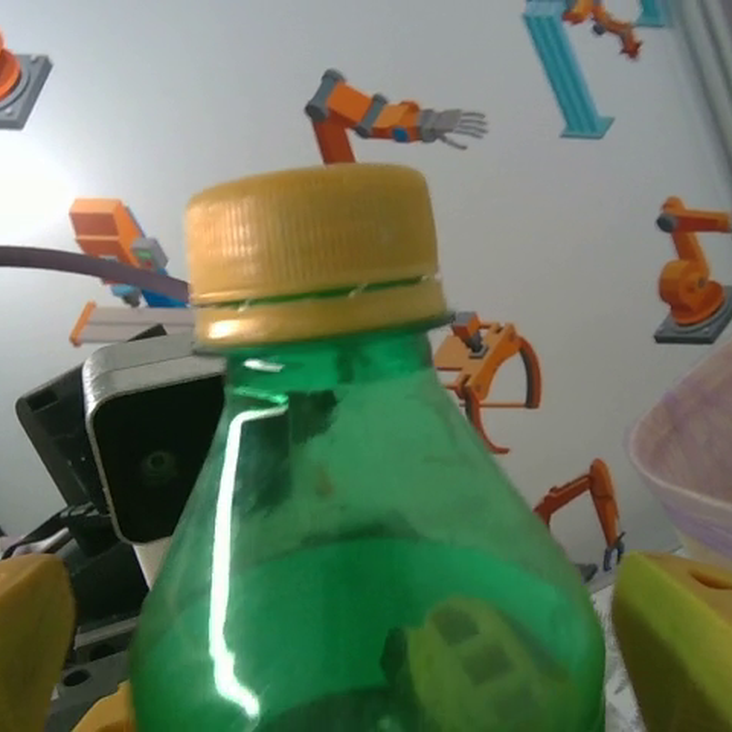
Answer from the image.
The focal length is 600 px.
<question>When a scanner sweeps this picture from top to bottom, does it reach the yellow cap at pixel x=311, y=252 earlier than the green bottle at pixel x=362, y=578?</question>
<answer>yes</answer>
<question>Measuring in pixels up from the bottom edge of the photo, is the green bottle at pixel x=362, y=578 at a greater height than the yellow cap at pixel x=311, y=252?</question>
<answer>no</answer>
